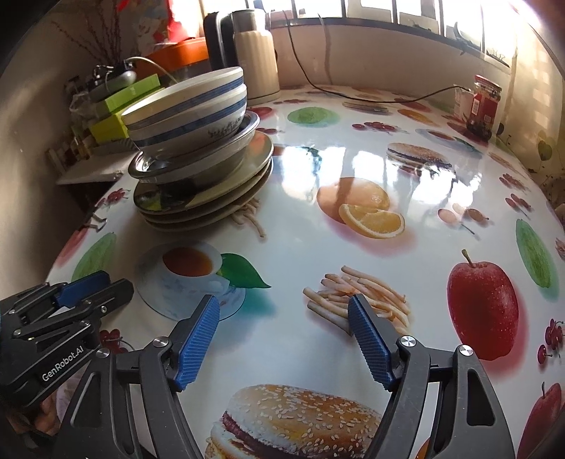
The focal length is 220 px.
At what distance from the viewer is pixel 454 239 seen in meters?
0.139

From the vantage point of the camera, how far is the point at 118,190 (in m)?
0.263

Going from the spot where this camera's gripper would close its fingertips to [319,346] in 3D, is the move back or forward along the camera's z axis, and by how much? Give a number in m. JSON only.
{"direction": "back", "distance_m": 0.020}

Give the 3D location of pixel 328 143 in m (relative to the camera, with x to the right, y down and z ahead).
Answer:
(0.058, -0.119, 0.247)

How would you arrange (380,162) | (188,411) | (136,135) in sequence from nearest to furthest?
(188,411), (136,135), (380,162)

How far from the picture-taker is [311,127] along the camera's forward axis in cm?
28.5

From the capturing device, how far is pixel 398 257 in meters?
0.138

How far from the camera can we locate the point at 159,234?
0.601 feet

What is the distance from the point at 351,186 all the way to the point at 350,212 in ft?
0.112

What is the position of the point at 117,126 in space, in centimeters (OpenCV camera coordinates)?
(-37.1, -25.5, 33.1)

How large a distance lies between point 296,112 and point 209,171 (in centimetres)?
26.7

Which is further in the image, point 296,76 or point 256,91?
point 296,76

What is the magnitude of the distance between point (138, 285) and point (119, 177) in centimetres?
31.1

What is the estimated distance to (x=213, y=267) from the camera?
6.02 inches

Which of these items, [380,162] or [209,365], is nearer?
[209,365]

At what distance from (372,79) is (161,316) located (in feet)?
2.261

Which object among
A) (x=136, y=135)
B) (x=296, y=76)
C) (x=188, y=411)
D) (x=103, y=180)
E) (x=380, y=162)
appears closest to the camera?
(x=188, y=411)

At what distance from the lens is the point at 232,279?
0.145m

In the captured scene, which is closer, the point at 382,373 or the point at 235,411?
the point at 382,373

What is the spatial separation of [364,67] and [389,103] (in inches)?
7.51

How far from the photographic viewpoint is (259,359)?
10.8cm

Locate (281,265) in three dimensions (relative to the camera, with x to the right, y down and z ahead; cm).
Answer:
(0.0, 1.7, 14.7)

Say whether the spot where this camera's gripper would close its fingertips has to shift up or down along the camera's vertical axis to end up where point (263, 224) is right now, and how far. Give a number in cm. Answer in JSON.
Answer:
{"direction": "up", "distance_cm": 4.9}

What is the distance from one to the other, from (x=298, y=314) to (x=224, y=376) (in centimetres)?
5.8

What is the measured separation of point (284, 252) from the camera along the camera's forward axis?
153mm

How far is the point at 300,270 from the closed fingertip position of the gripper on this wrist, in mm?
24

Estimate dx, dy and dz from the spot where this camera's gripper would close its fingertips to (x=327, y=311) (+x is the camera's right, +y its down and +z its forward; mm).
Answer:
(26, 6, -7)
